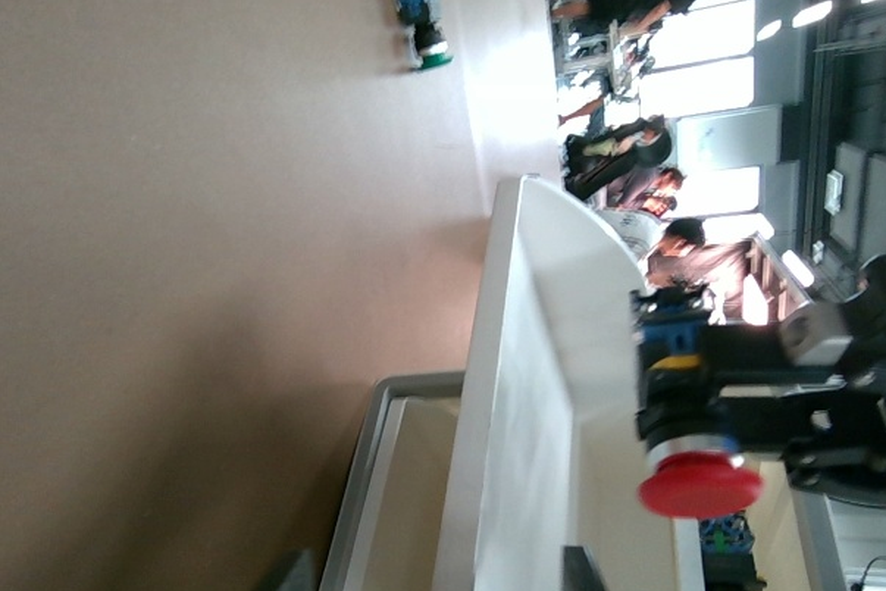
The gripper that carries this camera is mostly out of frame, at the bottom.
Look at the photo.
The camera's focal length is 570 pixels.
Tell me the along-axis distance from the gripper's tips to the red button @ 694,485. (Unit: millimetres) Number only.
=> 13
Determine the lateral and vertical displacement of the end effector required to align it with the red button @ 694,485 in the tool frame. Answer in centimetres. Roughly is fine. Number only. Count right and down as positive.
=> 8, -2
